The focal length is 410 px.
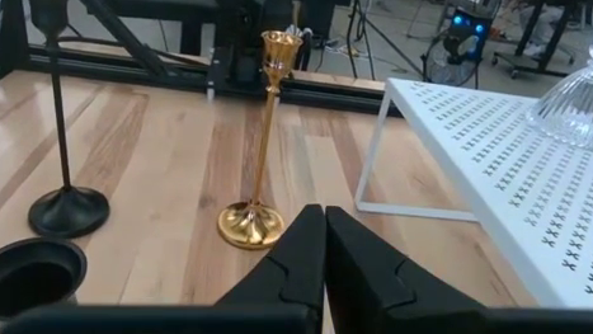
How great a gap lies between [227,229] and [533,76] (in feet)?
14.645

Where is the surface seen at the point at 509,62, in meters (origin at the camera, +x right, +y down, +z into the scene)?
(2.071, -1.015, 4.019)

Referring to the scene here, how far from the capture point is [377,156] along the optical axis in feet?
1.916

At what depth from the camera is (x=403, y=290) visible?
0.205 ft

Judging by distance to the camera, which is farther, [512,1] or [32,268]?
[512,1]

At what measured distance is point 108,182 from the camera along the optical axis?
427 millimetres

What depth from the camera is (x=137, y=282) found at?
0.329 meters

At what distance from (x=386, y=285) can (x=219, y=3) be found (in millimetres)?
1021

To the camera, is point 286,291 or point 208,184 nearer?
point 286,291

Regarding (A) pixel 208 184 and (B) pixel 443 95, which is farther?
(A) pixel 208 184

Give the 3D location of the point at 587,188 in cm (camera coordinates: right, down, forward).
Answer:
(18.8, 1.4, 27.1)

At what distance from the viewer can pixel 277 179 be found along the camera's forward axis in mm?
489

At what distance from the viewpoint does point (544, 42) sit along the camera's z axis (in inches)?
157.81

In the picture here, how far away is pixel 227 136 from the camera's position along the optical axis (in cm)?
55.6

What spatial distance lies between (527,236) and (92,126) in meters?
0.492

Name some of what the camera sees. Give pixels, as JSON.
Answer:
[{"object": "clear glass candle stick holder", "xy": [583, 92]}]

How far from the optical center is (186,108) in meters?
0.604

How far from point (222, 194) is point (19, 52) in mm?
430
